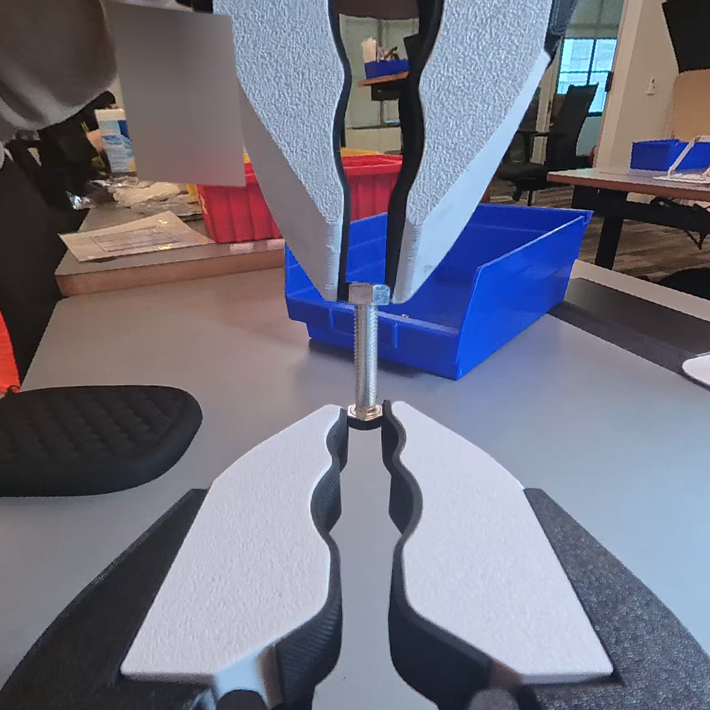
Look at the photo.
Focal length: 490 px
Operator: Next: the small nut @ (365, 411) or pixel (191, 619), which is closer to the camera?
Robot: pixel (191, 619)
Operator: Of the two, the blue bin @ (477, 300) and the grey table @ (665, 488), which one is farther back?
Robot: the blue bin
Operator: Would you say the silver bolt @ (365, 357) or the black padded armrest @ (58, 438) is farther from the camera?
Robot: the black padded armrest
Operator: does pixel (380, 541) sit closer to the lens than pixel (164, 209) does
Return a boolean.
Robot: true
Operator: Quick sanity check: pixel (550, 157) more than 3m out from the camera? Return a boolean.
Robot: true
